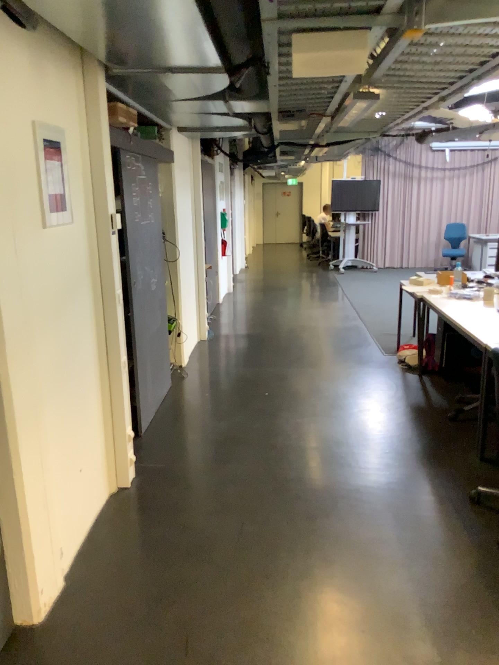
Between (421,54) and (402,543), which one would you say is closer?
(421,54)

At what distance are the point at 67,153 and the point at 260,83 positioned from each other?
1.15 meters

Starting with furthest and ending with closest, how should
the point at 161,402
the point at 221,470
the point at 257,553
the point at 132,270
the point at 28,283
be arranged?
1. the point at 161,402
2. the point at 132,270
3. the point at 221,470
4. the point at 257,553
5. the point at 28,283

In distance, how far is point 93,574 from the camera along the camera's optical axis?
237 centimetres

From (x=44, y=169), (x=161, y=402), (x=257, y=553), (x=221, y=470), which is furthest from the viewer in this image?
(x=161, y=402)

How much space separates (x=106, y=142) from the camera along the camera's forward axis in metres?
2.76

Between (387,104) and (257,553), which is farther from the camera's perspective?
(387,104)

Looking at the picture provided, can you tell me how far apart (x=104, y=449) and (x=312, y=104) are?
229cm

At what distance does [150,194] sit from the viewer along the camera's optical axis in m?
3.82

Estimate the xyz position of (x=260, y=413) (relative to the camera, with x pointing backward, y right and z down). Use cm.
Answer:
(-412, 9, 66)

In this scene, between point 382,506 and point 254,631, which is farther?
point 382,506

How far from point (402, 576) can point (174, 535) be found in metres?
1.07

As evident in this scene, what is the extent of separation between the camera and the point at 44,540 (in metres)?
2.15

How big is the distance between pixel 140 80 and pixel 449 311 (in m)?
2.60

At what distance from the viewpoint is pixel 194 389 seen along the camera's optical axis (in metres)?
4.63

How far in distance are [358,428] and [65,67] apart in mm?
2794

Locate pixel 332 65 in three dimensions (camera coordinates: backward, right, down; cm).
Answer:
(-186, 29, -88)

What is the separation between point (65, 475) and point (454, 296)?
3.49 m

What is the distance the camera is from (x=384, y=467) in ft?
10.7

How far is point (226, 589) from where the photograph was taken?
7.45ft

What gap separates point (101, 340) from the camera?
286cm

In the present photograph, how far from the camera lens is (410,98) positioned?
3.25 meters

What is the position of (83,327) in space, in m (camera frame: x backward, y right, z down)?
(-2.62, -0.79, 0.01)
